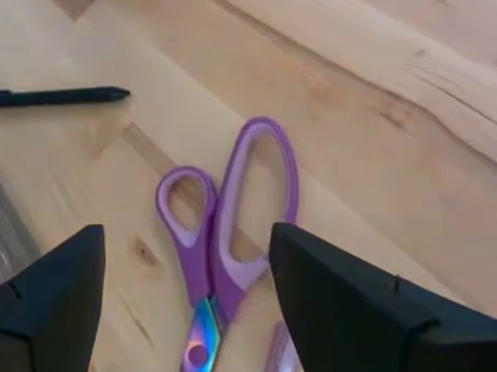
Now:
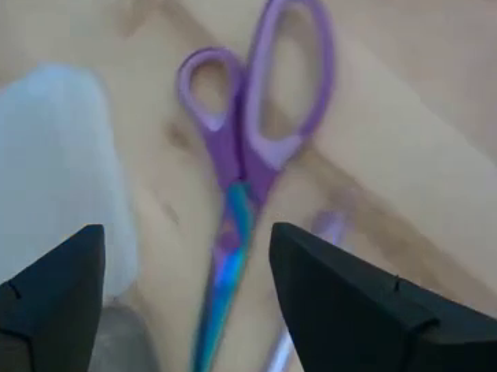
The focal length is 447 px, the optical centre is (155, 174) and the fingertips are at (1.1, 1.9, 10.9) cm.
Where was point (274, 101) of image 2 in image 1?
[240, 221]
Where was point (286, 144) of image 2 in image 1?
[252, 267]
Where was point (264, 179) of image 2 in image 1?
[232, 298]
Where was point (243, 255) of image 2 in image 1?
[209, 368]
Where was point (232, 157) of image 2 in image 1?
[203, 274]
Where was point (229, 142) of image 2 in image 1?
[201, 260]
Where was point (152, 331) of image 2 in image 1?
out of view
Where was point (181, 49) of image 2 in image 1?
[145, 171]
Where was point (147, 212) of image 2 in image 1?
[117, 327]
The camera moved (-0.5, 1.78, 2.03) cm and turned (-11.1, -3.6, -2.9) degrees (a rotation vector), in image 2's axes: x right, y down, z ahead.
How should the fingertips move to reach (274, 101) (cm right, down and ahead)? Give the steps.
In image 1: (240, 221)
Lens distortion: small
With the camera's turn undone = (240, 221) rotated by (11.1, 3.6, 2.9) degrees = (269, 139)
Parallax in y = 139 − 101 = 38 px
Pixels from centre = 139 − 174 = -35 px
Depth = (focal length × move down − pixels from centre × move ahead) / parallax = (447 × 1.78 − (-35) × 2.03) / 38 = (795.66 − (-71.05)) / 38 = 866.71 / 38 = 22.8 cm
Right of the camera = (x − centre x) × depth / focal length = (274 − 155) × 22.8 / 447 = 6.1 cm
Down from the camera = (y − centre y) × depth / focal length = (101 − 174) × 22.8 / 447 = -3.7 cm
From the fingertips = (right, down, depth) − fingertips = (6.1, -3.7, 22.8) − (1.1, 1.9, 10.9) = (5.0, -5.6, 11.9) cm
Would the fingertips close on that exact spot? no
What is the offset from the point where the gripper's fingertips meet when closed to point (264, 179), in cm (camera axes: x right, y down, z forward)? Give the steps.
In image 1: (232, 298)
Lens distortion: small
With the camera's turn undone = (232, 298) rotated by (11.1, 3.6, 2.9) degrees = (254, 214)
Parallax in y = 214 − 179 = 35 px
Pixels from centre = 214 − 174 = 40 px
Depth = (focal length × move down − pixels from centre × move ahead) / parallax = (447 × 1.78 − 40 × 2.03) / 35 = (795.66 − 81.2) / 35 = 714.46 / 35 = 20.4 cm
Right of the camera = (x − centre x) × depth / focal length = (264 − 155) × 20.4 / 447 = 5.0 cm
Down from the camera = (y − centre y) × depth / focal length = (179 − 174) × 20.4 / 447 = 0.2 cm
From the fingertips = (right, down, depth) − fingertips = (5.0, 0.2, 20.4) − (1.1, 1.9, 10.9) = (3.9, -1.7, 9.5) cm
Would the fingertips close on that exact spot? no
